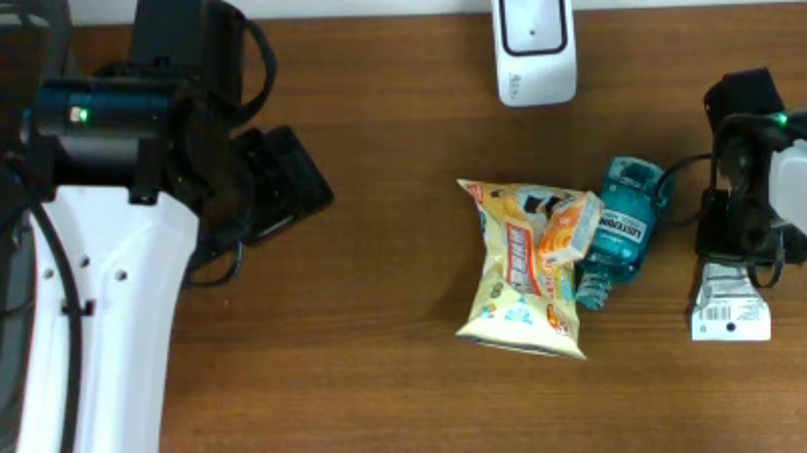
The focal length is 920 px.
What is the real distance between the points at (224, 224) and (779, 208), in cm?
39.1
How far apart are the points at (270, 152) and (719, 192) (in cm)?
43.2
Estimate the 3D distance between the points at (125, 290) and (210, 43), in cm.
17.6
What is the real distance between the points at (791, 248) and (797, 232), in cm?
1.7
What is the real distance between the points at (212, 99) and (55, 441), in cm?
21.2
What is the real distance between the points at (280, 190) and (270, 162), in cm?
2.1
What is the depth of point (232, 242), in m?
0.621
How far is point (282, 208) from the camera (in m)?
0.628
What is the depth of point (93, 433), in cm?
41.3
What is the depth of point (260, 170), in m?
0.630
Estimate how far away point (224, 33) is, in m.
0.538
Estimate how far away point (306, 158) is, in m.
0.655
